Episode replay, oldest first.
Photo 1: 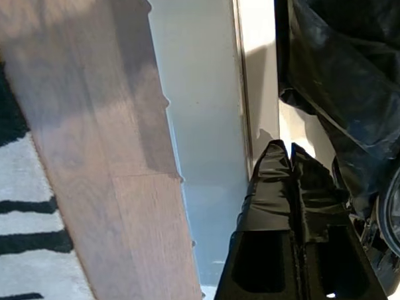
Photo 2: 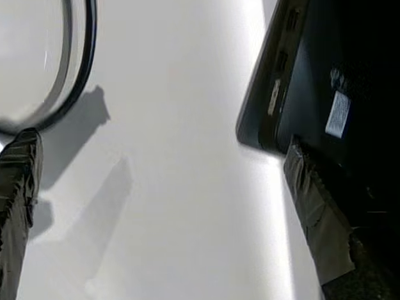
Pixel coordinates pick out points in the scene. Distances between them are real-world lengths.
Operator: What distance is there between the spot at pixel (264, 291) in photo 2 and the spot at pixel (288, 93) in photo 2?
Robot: 7.1 inches
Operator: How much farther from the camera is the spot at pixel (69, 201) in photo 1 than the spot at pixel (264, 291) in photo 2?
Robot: 11.4 inches
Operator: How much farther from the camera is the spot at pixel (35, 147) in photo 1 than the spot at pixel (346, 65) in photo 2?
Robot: 11.5 inches
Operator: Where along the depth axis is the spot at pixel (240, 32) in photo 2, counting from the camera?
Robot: 10.6 inches
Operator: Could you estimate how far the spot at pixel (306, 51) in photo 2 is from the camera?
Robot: 11.1 inches
